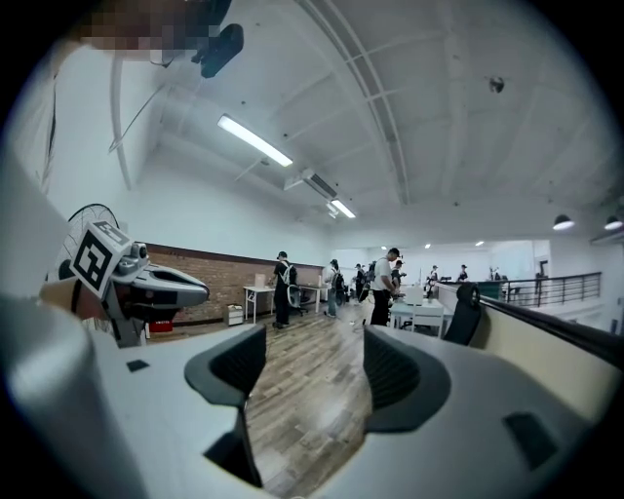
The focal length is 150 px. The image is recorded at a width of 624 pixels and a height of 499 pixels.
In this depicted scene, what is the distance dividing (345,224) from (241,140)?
419.4 cm

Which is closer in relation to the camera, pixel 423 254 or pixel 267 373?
pixel 267 373

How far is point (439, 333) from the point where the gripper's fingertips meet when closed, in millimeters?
2105

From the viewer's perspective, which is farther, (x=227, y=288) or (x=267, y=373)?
(x=227, y=288)

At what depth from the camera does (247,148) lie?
7.193 feet

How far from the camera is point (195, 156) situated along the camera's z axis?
212.1 centimetres

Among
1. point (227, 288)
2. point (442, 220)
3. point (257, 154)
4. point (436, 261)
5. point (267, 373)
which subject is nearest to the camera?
point (267, 373)

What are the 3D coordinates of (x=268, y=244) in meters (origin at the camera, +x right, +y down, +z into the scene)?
(-1.144, -0.194, 3.662)

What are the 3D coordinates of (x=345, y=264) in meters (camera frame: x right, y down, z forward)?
(1.273, 0.511, 5.727)

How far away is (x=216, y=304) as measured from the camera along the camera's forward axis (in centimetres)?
260.4

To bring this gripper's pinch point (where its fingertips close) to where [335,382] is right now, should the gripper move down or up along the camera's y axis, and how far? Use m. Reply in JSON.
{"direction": "down", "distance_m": 1.372}

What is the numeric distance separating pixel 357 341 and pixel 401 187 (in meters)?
3.72

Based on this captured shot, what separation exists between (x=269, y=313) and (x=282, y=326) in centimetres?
97.8

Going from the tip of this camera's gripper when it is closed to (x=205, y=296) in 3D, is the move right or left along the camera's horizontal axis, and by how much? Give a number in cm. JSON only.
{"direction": "left", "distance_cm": 15.1}

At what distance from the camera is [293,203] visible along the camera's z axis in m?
4.22

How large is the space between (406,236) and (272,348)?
4.47 m

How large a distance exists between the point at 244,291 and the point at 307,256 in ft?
7.58

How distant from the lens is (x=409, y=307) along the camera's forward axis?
5.857ft

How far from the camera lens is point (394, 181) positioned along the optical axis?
2.96 meters

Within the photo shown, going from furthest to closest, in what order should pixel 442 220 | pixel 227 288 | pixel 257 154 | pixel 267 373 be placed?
pixel 442 220, pixel 227 288, pixel 257 154, pixel 267 373

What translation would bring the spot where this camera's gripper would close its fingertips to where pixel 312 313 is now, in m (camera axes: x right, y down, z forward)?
(-0.020, 1.704, 3.903)

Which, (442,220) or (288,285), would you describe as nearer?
(288,285)

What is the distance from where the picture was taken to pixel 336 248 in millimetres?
5513

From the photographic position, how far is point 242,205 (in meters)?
3.09

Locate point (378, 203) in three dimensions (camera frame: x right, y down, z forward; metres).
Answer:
(2.026, -1.508, 4.227)

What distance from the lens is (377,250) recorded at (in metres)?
4.96

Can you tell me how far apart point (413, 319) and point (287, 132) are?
129.95 inches
